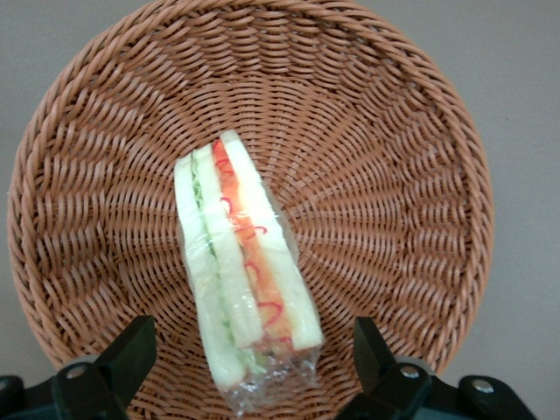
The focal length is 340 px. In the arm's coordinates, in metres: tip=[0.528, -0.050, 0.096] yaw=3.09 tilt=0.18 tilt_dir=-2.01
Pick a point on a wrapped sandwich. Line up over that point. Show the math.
Wrapped sandwich: pixel (241, 272)
Going straight down, the gripper lands at: (257, 323)
Error right in the picture ≈ -0.006 m
Error up in the picture ≈ 0.026 m
Picture right, in the arm's axes = (cos(yaw), sin(yaw)) = (cos(3.09), sin(3.09)) = (-0.999, 0.052)
Picture up, in the arm's axes = (-sin(yaw), cos(yaw)) = (-0.052, -0.999)
Move = error right · picture right + error up · picture up = -0.006 · (-0.999, 0.052) + 0.026 · (-0.052, -0.999) = (0.005, -0.026) m
Goal = tip + move = (0.528, -0.050) + (0.005, -0.026) = (0.533, -0.076) m
Distance to move = √(0.005² + (-0.026)²) = 0.026 m
Lined up before moving (within 0.02 m)? 0.026 ≥ 0.02, so no
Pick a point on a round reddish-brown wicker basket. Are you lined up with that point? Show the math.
Round reddish-brown wicker basket: pixel (385, 158)
Going straight down, the gripper lands at: (257, 323)
Error right in the picture ≈ 0.095 m
Error up in the picture ≈ 0.093 m
Picture right, in the arm's axes = (cos(yaw), sin(yaw)) = (cos(3.09), sin(3.09)) = (-0.999, 0.052)
Picture up, in the arm's axes = (-sin(yaw), cos(yaw)) = (-0.052, -0.999)
Move = error right · picture right + error up · picture up = 0.095 · (-0.999, 0.052) + 0.093 · (-0.052, -0.999) = (-0.100, -0.088) m
Goal = tip + move = (0.528, -0.050) + (-0.100, -0.088) = (0.428, -0.138) m
Distance to move = √((-0.100)² + (-0.088)²) = 0.133 m
Lined up (within 0.02 m)? 0.133 ≥ 0.02, so no
